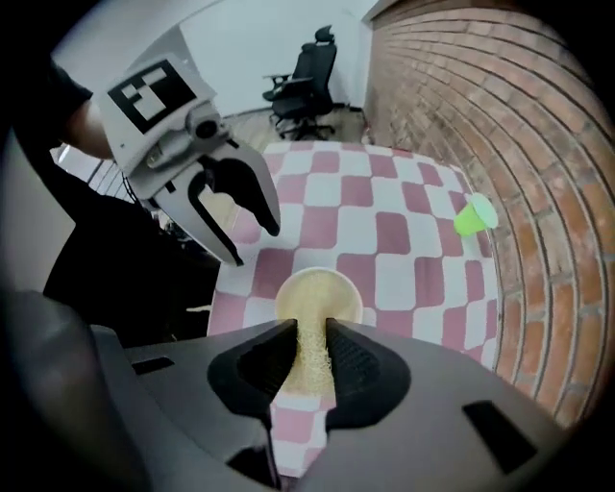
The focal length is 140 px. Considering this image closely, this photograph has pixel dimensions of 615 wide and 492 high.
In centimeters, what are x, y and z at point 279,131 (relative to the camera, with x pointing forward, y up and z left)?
(173.1, 167.7, 45.0)

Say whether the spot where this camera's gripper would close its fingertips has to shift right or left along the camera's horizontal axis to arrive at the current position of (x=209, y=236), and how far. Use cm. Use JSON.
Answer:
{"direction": "left", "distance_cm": 8.0}

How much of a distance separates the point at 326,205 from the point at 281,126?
2337mm

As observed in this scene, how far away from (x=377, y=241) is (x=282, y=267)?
170mm

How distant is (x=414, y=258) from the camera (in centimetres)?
22.8

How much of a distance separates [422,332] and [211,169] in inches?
14.73

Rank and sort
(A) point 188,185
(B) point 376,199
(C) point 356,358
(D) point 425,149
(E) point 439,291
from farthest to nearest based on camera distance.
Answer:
1. (D) point 425,149
2. (B) point 376,199
3. (E) point 439,291
4. (A) point 188,185
5. (C) point 356,358

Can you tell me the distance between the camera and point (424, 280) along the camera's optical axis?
21.3cm

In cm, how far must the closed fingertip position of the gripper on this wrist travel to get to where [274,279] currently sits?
14.1

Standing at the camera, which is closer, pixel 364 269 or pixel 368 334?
pixel 368 334

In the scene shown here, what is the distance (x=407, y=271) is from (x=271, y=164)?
38.4 cm

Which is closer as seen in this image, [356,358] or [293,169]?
[356,358]

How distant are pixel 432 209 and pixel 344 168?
22.0 cm

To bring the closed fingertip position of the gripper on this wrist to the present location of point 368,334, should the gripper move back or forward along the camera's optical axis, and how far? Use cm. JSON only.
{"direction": "back", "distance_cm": 3.0}

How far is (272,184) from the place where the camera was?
0.489 feet

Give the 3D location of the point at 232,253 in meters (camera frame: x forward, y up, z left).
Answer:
(0.125, -0.005, 0.072)

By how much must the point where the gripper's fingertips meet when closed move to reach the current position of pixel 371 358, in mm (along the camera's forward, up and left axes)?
(-51, 1, -36)

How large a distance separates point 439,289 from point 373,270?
0.135 metres

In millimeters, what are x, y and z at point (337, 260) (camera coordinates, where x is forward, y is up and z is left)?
(238, -22, -45)

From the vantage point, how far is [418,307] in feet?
0.658

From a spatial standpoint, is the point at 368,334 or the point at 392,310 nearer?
the point at 368,334

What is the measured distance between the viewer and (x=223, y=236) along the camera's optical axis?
12.0cm

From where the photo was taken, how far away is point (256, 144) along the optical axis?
165.9 centimetres

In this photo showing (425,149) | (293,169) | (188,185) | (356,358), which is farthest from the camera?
(425,149)

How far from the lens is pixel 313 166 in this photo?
1.044 ft

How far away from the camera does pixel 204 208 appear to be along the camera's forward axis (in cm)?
11.1

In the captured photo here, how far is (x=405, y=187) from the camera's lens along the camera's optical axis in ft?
0.918
